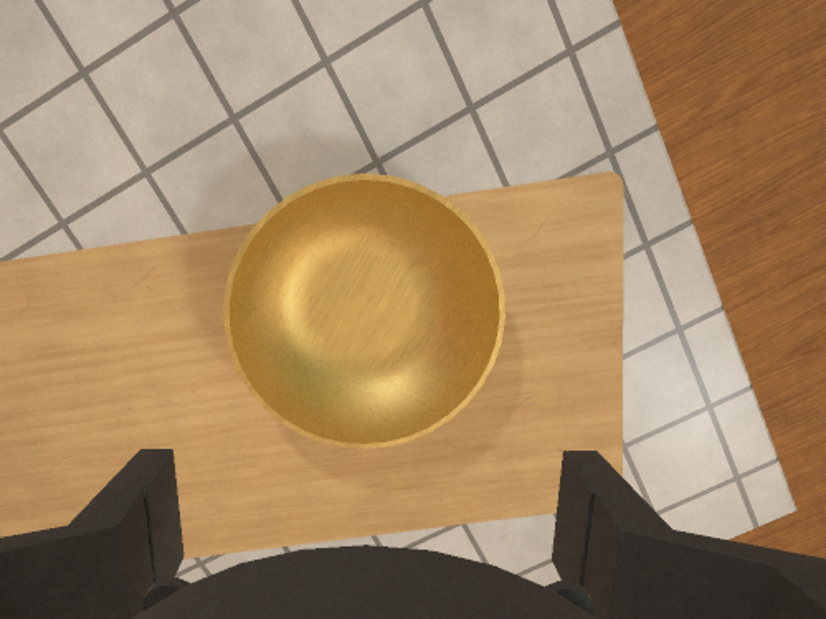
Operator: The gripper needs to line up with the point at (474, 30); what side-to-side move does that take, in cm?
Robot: Right: 5.4 centimetres.
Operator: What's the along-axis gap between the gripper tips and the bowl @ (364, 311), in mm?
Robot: About 280 millimetres.
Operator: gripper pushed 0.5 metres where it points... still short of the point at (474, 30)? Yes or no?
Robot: No.
